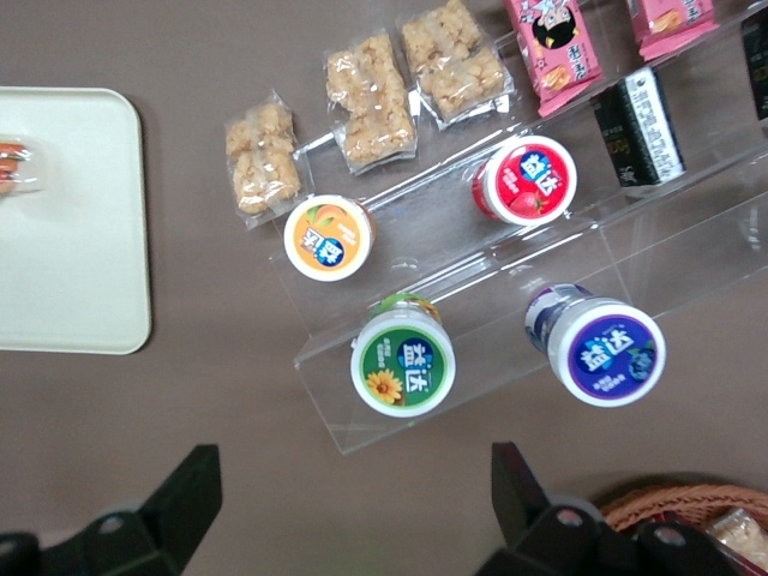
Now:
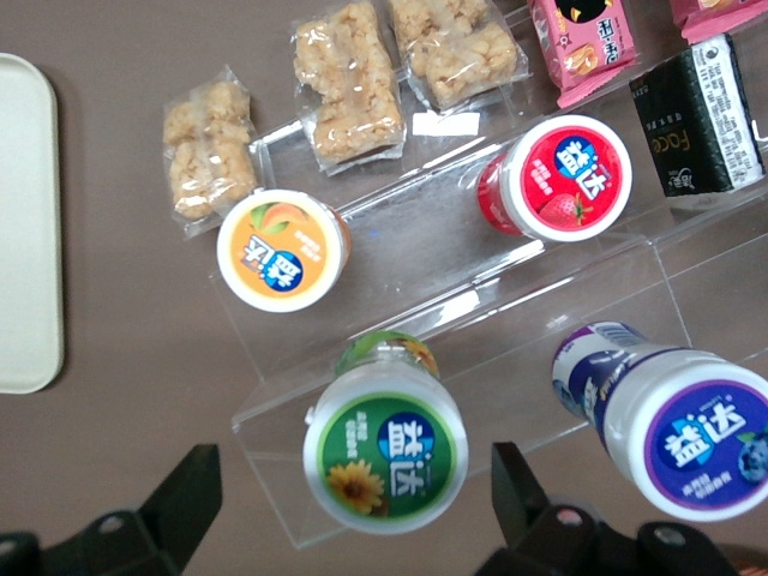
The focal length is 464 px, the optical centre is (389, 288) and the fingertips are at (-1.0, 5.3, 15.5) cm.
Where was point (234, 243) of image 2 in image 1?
[296, 233]
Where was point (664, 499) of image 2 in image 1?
[581, 392]
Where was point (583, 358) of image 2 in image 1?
[543, 309]
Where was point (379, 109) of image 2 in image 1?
[395, 123]
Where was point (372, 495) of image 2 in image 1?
[394, 391]
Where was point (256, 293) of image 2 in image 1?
[311, 268]
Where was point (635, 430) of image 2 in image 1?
[562, 348]
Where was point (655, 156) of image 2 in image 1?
[611, 156]
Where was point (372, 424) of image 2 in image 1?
[393, 346]
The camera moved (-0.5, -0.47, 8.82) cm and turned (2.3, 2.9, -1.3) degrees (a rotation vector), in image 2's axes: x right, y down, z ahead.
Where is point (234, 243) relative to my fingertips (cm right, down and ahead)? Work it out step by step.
In image 1: (296, 233)
Lens distortion: small
Corrected for the turn = (296, 233) rotated by (-2.3, -2.9, 1.3) degrees = (273, 249)
Shift in x = 273 - 234 = 39 px
Pixels from centre = 273 - 389 = -116 px
Depth = (focal length · move right - pixels from centre · move ahead) / shift = (464 · (-0.5) - (-116) · 8.82) / 39 = (-232 - (-1023.12)) / 39 = 791.12 / 39 = 20.3 cm
Right of the camera = (x - centre x) · depth / focal length = (234 - 389) · 20.3 / 464 = -6.8 cm
Down from the camera = (y - centre y) · depth / focal length = (243 - 288) · 20.3 / 464 = -2.0 cm
From the fingertips = (right, down, depth) - fingertips = (-6.8, -2.0, 20.3) - (-1.0, 5.3, 15.5) = (-5.8, -7.3, 4.8) cm
Between the fingers? no
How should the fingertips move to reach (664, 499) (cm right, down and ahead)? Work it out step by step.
In image 1: (581, 392)
Lens distortion: small
Corrected for the turn = (581, 392) rotated by (-2.3, -2.9, 1.3) degrees = (553, 414)
Shift in x = 553 - 664 = -111 px
Pixels from centre = 553 - 389 = 164 px
Depth = (focal length · move right - pixels from centre · move ahead) / shift = (464 · (-0.5) - 164 · 8.82) / (-111) = (-232 - 1446.48) / (-111) = -1678.48 / (-111) = 15.1 cm
Right of the camera ≈ 9.1 cm
Down from the camera ≈ 7.0 cm
From the fingertips = (right, down, depth) - fingertips = (9.1, 7.0, 15.1) - (-1.0, 5.3, 15.5) = (10.1, 1.7, -0.4) cm
Between the fingers? no
